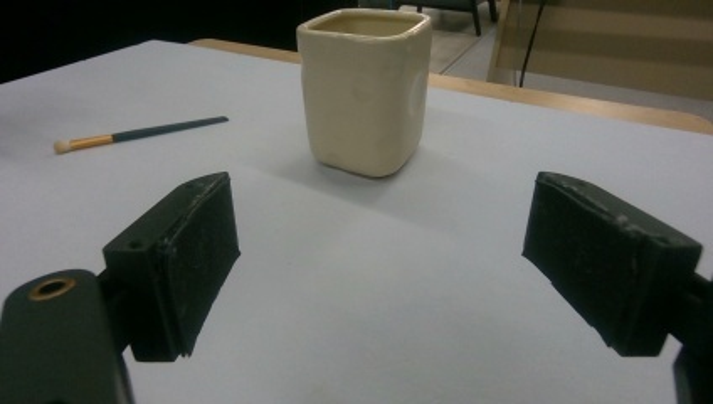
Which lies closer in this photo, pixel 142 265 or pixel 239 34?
pixel 142 265

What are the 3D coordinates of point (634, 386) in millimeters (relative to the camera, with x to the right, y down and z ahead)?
(125, 83, 163)

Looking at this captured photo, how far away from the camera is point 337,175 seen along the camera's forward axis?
302mm

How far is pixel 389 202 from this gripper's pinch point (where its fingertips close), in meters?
0.161

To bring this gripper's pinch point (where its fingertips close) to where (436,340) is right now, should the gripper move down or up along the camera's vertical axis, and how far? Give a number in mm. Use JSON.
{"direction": "down", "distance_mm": 64}

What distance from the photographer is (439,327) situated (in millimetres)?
190

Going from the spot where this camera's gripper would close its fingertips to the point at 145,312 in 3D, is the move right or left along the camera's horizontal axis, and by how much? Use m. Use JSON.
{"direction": "left", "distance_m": 0.048}

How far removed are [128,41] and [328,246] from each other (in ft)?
4.468

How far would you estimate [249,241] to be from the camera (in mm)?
245

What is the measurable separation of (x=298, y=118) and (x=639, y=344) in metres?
0.353

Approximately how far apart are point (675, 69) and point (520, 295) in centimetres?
150.4

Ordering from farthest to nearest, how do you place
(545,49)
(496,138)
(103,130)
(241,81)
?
(545,49), (241,81), (103,130), (496,138)

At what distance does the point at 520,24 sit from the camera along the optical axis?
1.362 metres

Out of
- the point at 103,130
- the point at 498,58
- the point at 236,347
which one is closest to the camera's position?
the point at 236,347

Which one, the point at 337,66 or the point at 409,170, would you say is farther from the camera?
the point at 409,170

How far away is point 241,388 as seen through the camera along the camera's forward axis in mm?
170

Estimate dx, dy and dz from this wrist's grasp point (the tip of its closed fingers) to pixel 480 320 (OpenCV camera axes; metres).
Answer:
(0.057, 0.056, 0.080)

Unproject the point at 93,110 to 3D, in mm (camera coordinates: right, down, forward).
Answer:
(-301, -105, 415)

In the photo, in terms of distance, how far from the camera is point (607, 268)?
0.245 ft

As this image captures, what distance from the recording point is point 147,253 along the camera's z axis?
6.3cm

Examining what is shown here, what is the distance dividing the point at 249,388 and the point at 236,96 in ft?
1.160

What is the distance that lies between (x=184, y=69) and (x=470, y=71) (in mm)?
2195

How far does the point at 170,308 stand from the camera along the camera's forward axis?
0.069 m

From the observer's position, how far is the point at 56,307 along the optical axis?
2.28 inches

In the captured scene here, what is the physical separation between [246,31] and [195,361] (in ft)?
5.322

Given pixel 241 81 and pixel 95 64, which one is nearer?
pixel 241 81

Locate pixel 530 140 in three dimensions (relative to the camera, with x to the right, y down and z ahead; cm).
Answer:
(16.2, -5.7, 33.8)
